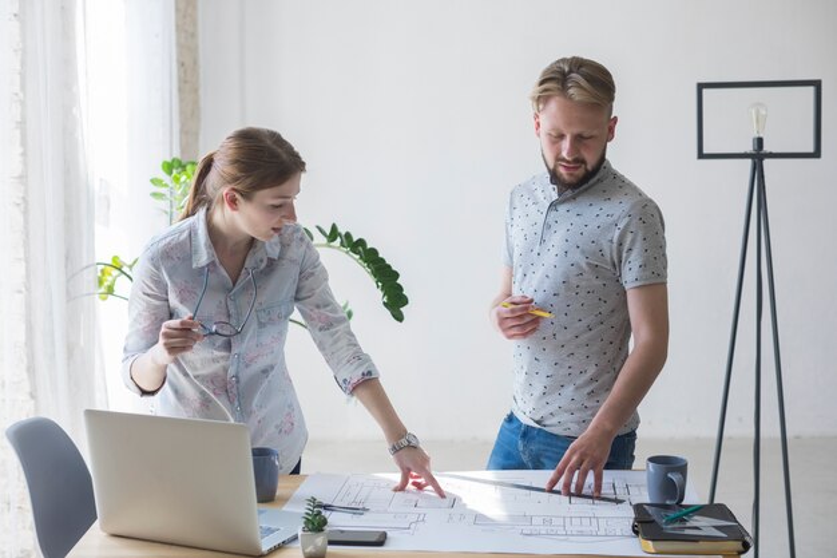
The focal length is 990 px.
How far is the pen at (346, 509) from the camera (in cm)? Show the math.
Edge pixels: (317, 505), (369, 511)
Actual span parallel to the image plane ≈ 10.2 cm
Span in the image = √((369 − 317)² + (511 − 505)²) = 52 px
Depth = focal length × actual span / span in the image = 990 × 10.2 / 52 = 194.2 cm
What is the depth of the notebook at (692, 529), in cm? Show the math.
Edge pixels: (632, 528), (746, 530)
Actual span parallel to the image plane ≈ 19.8 cm
Span in the image = √((746 − 632)² + (530 − 528)²) = 114 px
Depth = focal length × actual span / span in the image = 990 × 19.8 / 114 = 171.9 cm
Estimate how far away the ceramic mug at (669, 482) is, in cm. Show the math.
Edge pixels: (666, 454), (666, 504)
Actual span parallel to the image plane ≈ 9.5 cm
Span in the image = 504 − 454 = 50 px
Depth = focal length × actual span / span in the image = 990 × 9.5 / 50 = 188.1 cm
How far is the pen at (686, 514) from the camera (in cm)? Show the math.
Edge pixels: (664, 522), (703, 505)
Actual span parallel to the image plane ≈ 7.6 cm
Span in the image = √((703 − 664)² + (522 − 505)²) = 43 px
Depth = focal length × actual span / span in the image = 990 × 7.6 / 43 = 175.0 cm
